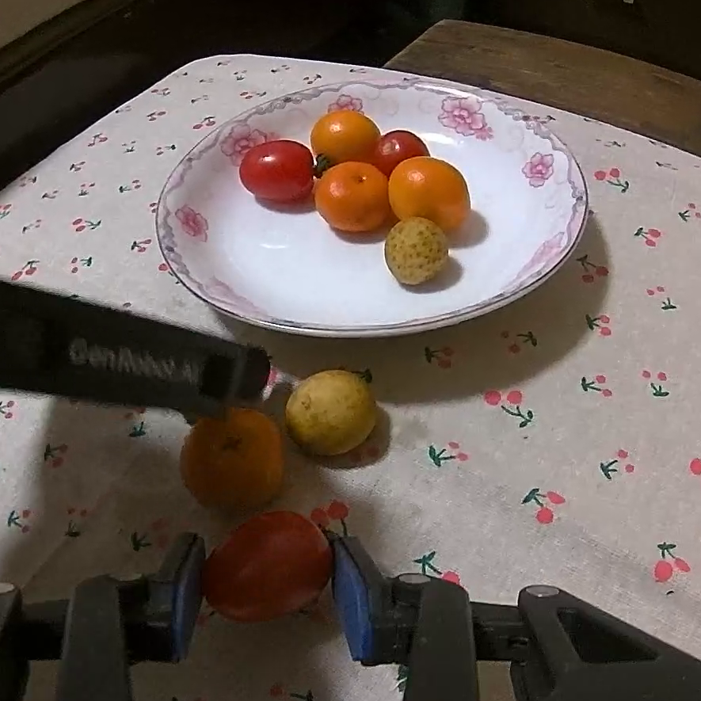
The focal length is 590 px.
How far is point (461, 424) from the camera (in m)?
0.20
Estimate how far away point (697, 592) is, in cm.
14.3
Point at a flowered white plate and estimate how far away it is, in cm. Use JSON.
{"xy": [561, 227], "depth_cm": 20.0}
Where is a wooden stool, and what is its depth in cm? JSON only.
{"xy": [577, 77], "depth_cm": 33.9}
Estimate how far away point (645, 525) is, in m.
0.16
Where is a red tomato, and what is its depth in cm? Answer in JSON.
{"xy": [266, 565], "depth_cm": 13.5}
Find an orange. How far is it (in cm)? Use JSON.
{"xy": [233, 457], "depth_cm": 18.2}
